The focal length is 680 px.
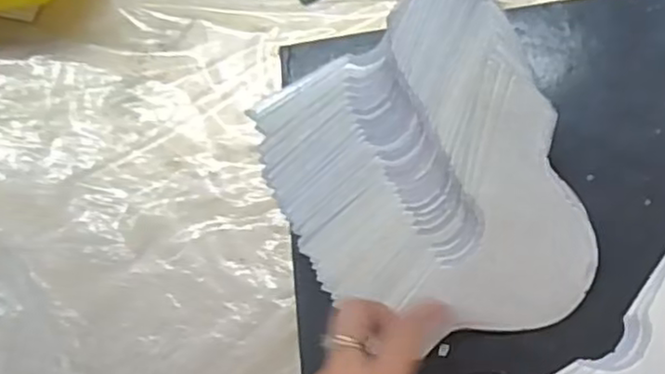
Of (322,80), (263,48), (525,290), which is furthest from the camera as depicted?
(263,48)

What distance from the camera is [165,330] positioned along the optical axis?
1.556 ft

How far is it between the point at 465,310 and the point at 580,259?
71 millimetres

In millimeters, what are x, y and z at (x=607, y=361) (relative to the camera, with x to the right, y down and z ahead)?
(158, 100, 364)

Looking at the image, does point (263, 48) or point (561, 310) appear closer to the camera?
point (561, 310)

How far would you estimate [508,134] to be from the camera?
34.7 cm

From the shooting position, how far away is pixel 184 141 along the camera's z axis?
0.491 meters

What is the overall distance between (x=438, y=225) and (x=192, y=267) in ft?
0.610

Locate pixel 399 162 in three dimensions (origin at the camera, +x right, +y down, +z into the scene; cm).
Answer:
(4.0, -1.4, 38.9)

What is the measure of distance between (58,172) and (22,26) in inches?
4.50

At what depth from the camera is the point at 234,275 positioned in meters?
0.467

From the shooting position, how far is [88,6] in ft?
1.742

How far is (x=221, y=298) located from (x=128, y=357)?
0.076 m

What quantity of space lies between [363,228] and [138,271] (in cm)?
17.6

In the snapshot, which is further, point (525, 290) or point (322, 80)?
point (322, 80)

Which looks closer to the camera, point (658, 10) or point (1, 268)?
point (658, 10)

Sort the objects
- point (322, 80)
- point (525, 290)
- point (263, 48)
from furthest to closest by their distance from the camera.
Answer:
point (263, 48) → point (322, 80) → point (525, 290)

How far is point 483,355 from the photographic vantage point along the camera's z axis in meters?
0.392

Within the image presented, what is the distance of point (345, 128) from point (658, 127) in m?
0.183

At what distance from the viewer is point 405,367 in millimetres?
328

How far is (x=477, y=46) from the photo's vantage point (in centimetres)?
35.3

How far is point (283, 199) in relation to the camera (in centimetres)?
42.5

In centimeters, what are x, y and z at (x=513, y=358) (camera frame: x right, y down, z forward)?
(10.7, 10.1, 38.3)
